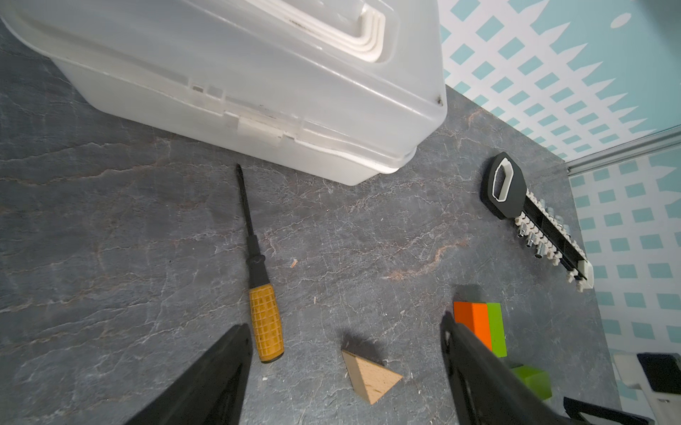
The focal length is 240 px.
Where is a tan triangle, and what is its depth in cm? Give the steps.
Position in the image: (372, 379)
Edge pixels: (357, 393), (372, 362)
Span in the image = sqrt((372 - 357)**2 + (393 - 362)**2) = 34 px
Physical span ~ 3.2 cm
Depth = focal length * physical span / span in the image = 240 * 3.2 / 34 = 22.6 cm
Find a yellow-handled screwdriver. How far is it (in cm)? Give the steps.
Position in the image: (266, 317)
Edge pixels: (239, 165), (273, 360)
Span in the image = sqrt((273 - 239)**2 + (360 - 165)**2) = 198 px
Physical span ~ 16.2 cm
Depth = focal length * physical span / span in the image = 240 * 16.2 / 198 = 19.6 cm
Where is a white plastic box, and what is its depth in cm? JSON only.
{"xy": [308, 84], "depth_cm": 14.7}
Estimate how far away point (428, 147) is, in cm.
37.7
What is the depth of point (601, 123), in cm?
55.2
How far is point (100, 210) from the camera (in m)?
0.173
